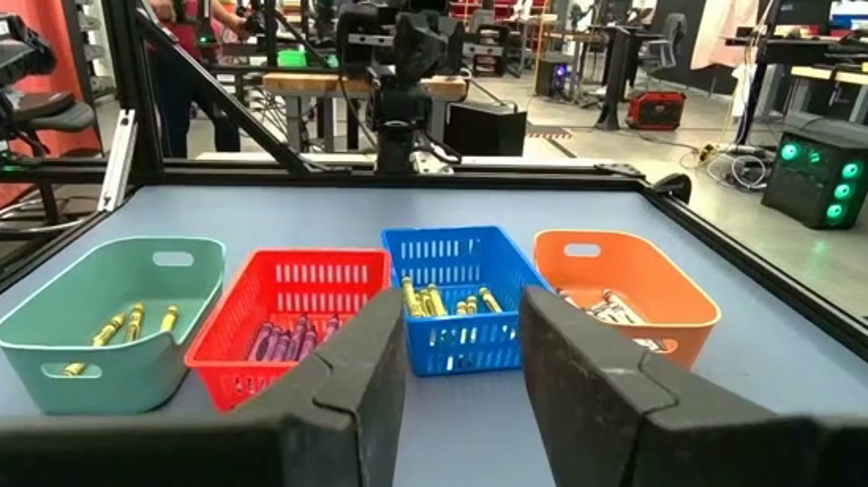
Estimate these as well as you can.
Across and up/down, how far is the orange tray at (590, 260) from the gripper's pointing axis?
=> 15.2 cm to the right / 13.1 cm down
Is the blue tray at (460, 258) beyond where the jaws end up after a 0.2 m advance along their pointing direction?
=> yes
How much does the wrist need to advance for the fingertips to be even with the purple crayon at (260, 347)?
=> approximately 22.7 cm
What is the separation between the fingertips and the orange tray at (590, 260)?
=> approximately 39.3 cm
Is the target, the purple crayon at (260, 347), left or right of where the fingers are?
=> left
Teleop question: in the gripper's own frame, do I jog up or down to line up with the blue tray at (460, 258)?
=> down
